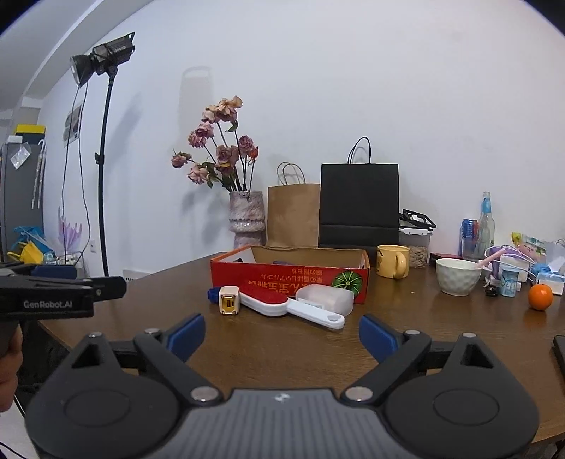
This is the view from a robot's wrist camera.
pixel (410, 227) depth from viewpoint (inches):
29.4
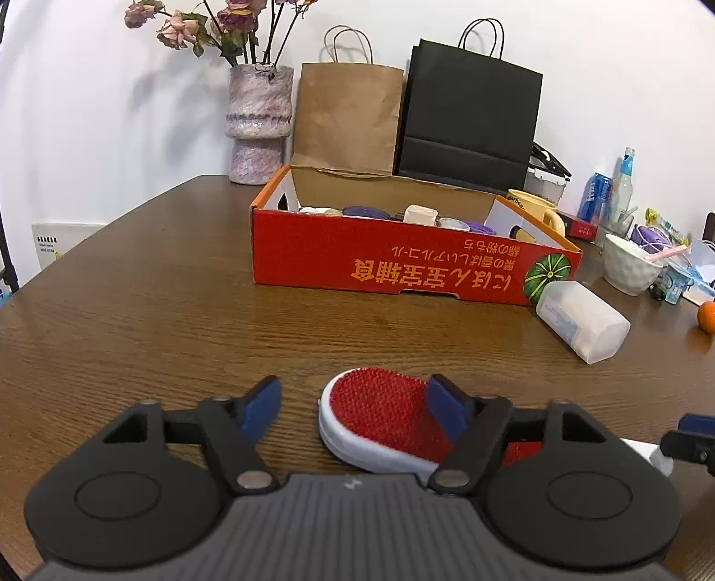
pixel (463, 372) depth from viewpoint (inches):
8.9
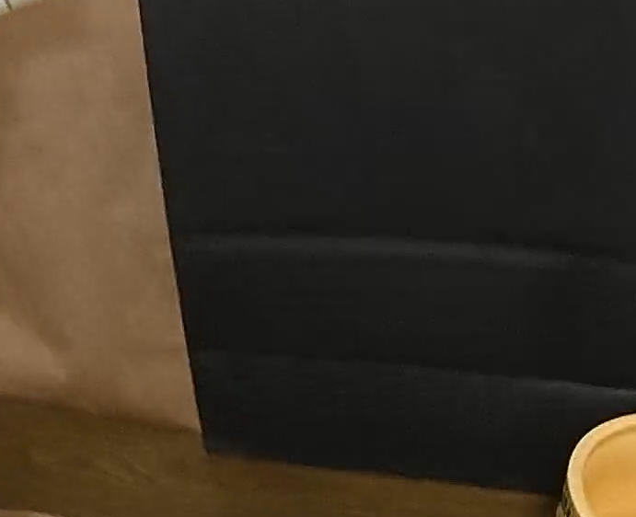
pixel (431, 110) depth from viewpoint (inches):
11.0
